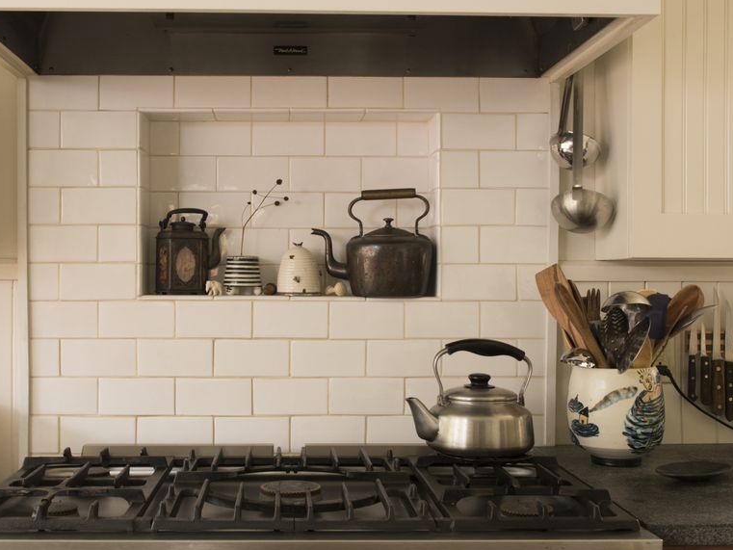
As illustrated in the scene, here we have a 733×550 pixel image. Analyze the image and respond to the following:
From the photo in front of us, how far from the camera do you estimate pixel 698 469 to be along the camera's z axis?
1.62 metres

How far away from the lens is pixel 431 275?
2012mm

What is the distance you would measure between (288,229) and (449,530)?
3.14 ft

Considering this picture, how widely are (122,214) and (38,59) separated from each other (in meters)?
0.40

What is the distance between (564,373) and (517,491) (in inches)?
22.2

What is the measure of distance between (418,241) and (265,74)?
0.55 m

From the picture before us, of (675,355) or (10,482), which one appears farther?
(675,355)

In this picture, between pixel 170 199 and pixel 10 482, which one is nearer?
pixel 10 482

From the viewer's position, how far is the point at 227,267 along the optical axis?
1946 millimetres

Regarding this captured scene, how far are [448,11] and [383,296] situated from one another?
2.38ft

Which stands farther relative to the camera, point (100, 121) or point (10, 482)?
point (100, 121)

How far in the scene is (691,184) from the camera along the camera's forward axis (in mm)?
1795

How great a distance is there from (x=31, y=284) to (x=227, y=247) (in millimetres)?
488

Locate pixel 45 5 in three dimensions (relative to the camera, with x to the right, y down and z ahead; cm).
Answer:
(-56, -47, 134)

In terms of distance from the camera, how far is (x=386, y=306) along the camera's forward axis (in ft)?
6.32

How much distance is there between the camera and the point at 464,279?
1957mm

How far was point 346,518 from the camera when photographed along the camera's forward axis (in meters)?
1.32

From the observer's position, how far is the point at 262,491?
56.4 inches

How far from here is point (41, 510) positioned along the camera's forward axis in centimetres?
125

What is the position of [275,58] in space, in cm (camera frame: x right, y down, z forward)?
(-21, -51, 184)

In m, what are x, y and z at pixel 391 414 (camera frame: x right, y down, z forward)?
(0.06, 0.34, 1.94)
